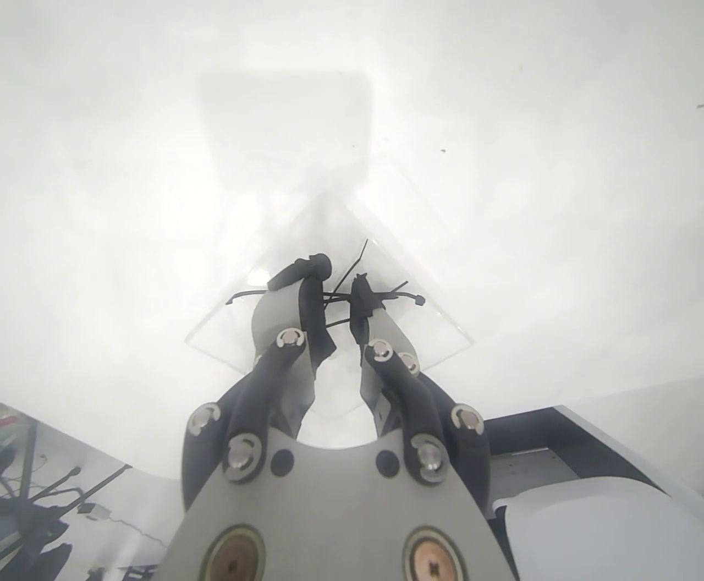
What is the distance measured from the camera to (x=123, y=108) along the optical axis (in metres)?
0.097

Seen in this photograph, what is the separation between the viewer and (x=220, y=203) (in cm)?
11.6

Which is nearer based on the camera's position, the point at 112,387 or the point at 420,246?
the point at 420,246

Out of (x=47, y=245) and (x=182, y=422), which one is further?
(x=182, y=422)

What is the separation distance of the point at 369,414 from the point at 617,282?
0.188 metres

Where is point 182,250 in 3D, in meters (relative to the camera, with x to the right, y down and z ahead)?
(-0.082, -0.020, 0.130)

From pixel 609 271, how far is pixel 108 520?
4.362 m

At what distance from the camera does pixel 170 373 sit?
0.606 ft

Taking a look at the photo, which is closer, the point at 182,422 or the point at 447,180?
the point at 447,180

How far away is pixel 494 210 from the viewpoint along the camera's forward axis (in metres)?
0.117

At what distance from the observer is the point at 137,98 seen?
9.5 centimetres

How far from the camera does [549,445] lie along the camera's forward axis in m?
0.437

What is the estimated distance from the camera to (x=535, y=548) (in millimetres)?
206

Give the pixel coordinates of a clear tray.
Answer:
(434, 323)

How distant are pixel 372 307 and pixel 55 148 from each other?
0.154 metres

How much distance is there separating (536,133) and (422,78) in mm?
53

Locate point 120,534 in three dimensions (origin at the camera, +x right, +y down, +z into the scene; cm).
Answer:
(-247.5, 278.4, 277.2)

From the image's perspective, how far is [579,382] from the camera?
0.189m
